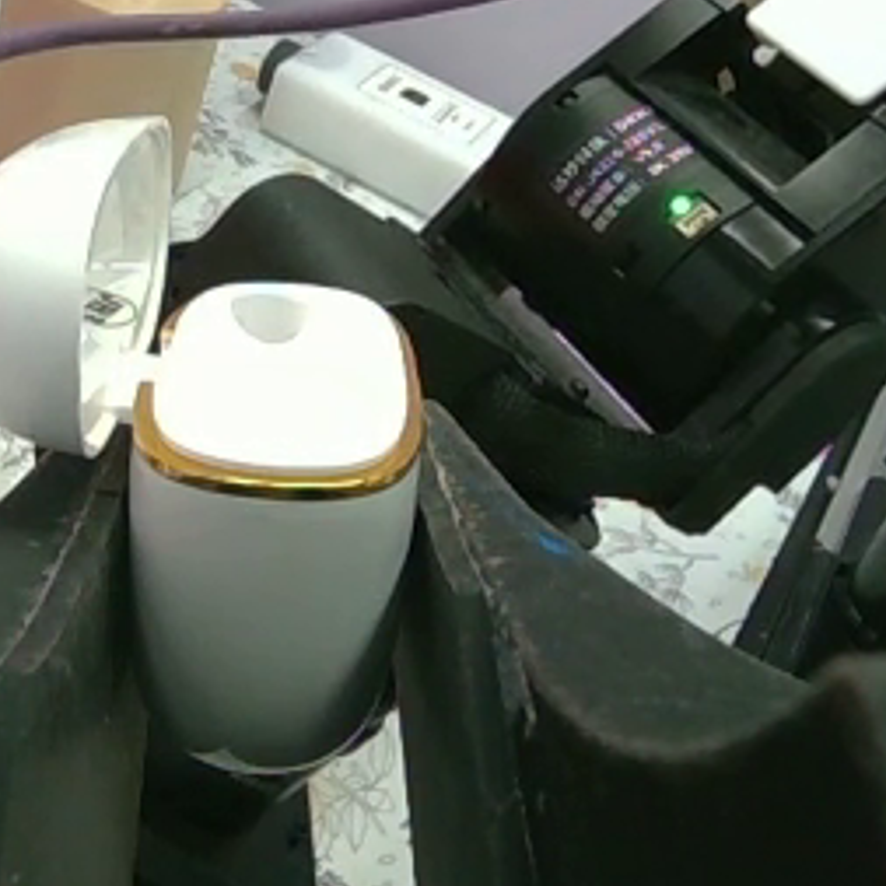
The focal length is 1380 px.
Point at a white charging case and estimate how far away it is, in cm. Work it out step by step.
Location: (271, 411)
Edges: (45, 138), (379, 689)
Span in the image = sqrt((379 - 45)**2 + (689 - 138)**2) = 644 px
Real span ~ 5.1 cm
Depth = focal length * real span / span in the image = 1380 * 5.1 / 644 = 10.9 cm
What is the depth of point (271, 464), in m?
0.10
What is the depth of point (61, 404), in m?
0.10
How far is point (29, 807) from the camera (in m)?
0.07
